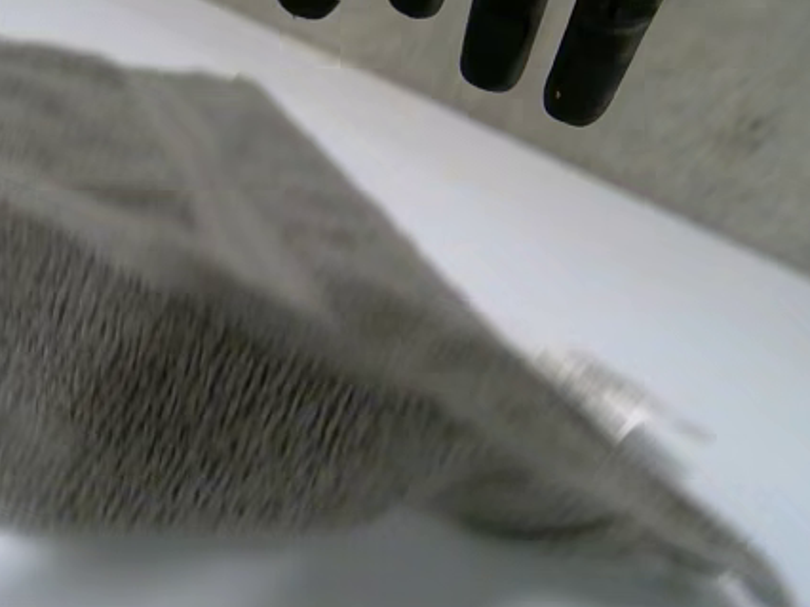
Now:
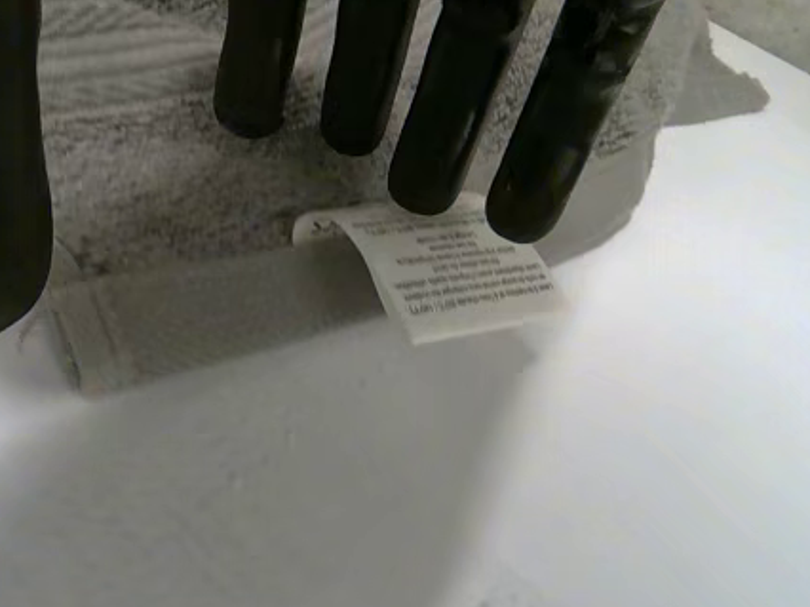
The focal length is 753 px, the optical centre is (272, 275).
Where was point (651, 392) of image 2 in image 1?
out of view
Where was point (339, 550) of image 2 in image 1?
out of view
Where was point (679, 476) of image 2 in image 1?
out of view
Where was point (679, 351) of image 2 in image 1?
out of view
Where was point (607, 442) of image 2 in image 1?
out of view
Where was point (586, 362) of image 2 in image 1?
out of view
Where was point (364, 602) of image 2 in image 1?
out of view
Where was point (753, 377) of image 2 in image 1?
out of view
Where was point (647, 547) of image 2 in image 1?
out of view
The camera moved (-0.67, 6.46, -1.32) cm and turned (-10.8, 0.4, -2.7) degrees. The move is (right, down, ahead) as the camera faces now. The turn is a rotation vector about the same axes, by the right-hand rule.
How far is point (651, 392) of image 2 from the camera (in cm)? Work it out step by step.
Match in image 1: out of view, so can't triangulate
Estimated depth ≈ 17.2 cm
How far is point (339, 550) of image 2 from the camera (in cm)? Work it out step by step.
Match in image 1: out of view, so can't triangulate
Estimated depth ≈ 11.9 cm
